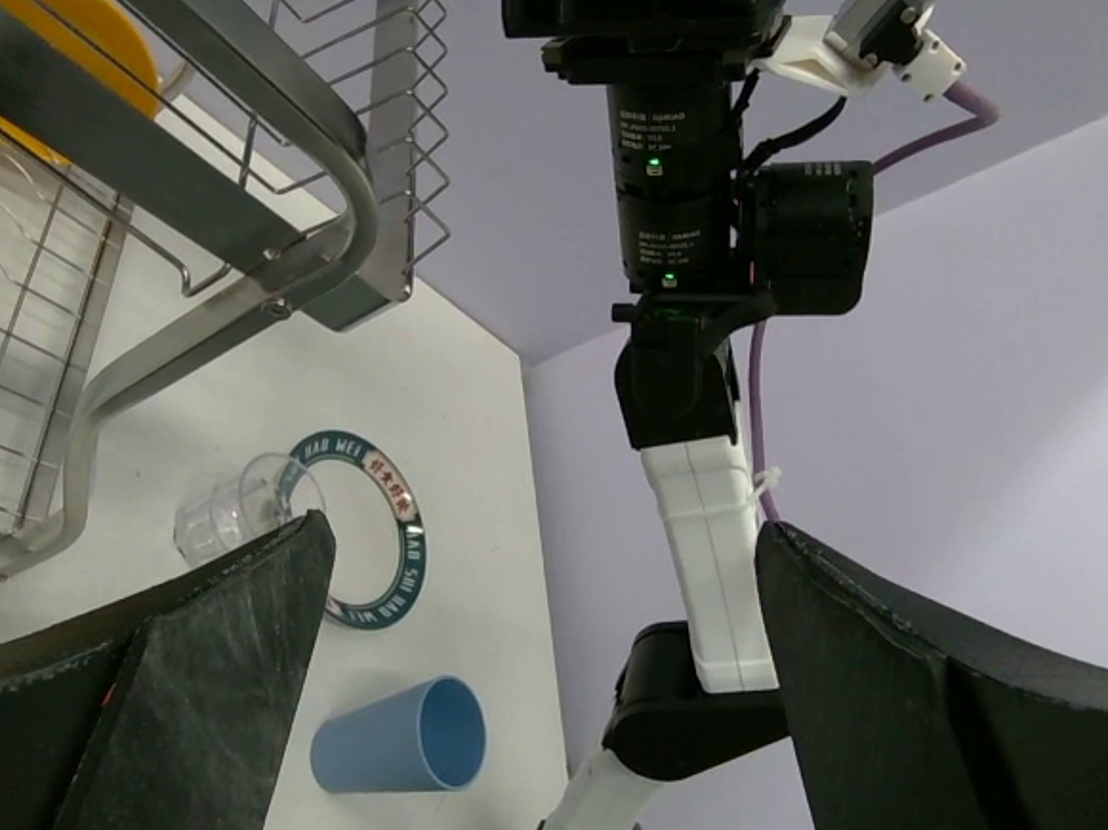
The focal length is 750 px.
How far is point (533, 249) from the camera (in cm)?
101.8
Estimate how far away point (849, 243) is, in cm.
34.6
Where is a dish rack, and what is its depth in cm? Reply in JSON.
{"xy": [296, 86], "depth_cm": 18.5}
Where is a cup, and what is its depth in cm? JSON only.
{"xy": [418, 739], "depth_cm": 55.3}
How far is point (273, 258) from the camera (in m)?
0.247
